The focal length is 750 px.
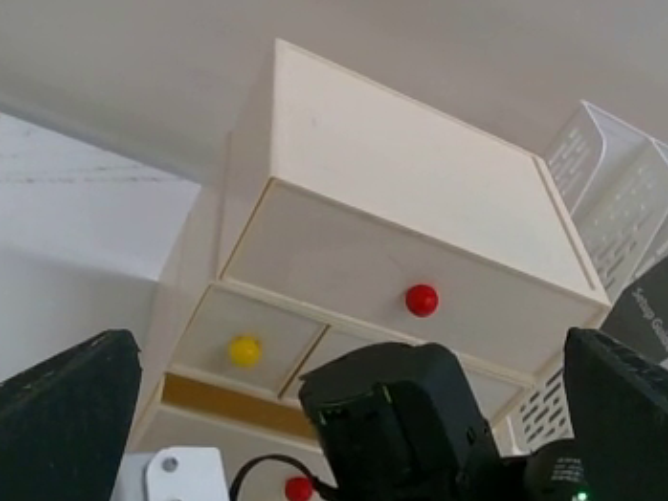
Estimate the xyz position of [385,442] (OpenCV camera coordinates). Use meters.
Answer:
(0.022, 0.083, 0.320)

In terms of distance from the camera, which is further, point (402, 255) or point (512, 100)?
point (512, 100)

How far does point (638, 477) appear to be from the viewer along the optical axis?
10.3cm

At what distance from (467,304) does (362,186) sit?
0.10 meters

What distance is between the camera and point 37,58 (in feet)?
2.32

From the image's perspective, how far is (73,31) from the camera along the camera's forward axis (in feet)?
2.28

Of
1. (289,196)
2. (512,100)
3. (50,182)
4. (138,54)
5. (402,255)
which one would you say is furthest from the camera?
(512,100)

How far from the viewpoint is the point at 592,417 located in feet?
0.41

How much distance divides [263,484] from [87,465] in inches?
15.57

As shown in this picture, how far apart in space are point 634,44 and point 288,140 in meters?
0.47

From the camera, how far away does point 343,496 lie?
33.5 cm

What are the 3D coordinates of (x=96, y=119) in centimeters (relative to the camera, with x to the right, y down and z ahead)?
(-23.1, -12.8, 74.7)

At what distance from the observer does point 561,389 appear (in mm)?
652

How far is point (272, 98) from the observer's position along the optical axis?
0.45 metres

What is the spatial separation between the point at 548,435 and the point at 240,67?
44.4cm

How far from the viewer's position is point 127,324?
0.59 metres

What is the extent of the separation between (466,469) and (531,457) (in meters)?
0.04

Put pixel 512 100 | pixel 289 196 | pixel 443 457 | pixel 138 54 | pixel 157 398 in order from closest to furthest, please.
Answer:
pixel 443 457 < pixel 289 196 < pixel 157 398 < pixel 138 54 < pixel 512 100

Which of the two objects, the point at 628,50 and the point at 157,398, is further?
the point at 628,50

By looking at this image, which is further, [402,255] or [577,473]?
[402,255]

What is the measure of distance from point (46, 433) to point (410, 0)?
2.120ft

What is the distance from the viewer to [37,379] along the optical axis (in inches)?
4.52

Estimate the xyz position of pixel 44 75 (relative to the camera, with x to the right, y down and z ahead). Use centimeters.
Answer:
(-27.1, -16.4, 71.9)
